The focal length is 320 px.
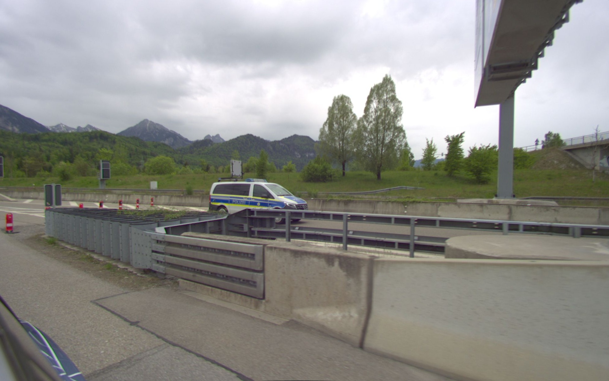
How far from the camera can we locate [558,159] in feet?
164

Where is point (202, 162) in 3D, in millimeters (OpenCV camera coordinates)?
(-18395, -4984, 59604)

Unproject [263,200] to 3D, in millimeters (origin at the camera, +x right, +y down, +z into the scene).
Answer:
(-1672, 483, 14418)

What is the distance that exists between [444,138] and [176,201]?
127 ft

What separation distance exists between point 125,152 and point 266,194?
78552 mm

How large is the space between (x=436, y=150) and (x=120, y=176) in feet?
228

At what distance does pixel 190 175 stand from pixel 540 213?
6860cm

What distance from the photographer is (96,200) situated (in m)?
31.5

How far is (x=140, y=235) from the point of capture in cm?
586

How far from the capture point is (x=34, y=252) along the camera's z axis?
8243mm

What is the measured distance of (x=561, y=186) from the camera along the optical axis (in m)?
35.4

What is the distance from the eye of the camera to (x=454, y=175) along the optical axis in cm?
4698

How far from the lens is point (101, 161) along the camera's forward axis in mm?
67526

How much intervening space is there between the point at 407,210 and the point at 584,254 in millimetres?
15148

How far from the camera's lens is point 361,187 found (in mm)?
42564

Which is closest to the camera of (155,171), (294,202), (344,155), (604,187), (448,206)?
(294,202)

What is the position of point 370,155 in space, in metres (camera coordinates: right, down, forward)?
(10.30, -4.83, 46.26)

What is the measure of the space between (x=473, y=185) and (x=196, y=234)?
1711 inches

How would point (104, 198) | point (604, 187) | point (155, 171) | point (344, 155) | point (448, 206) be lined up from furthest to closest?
point (155, 171), point (344, 155), point (604, 187), point (104, 198), point (448, 206)

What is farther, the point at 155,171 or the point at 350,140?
the point at 155,171

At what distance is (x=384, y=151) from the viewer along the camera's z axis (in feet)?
142

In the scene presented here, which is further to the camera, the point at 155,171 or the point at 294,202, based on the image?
the point at 155,171
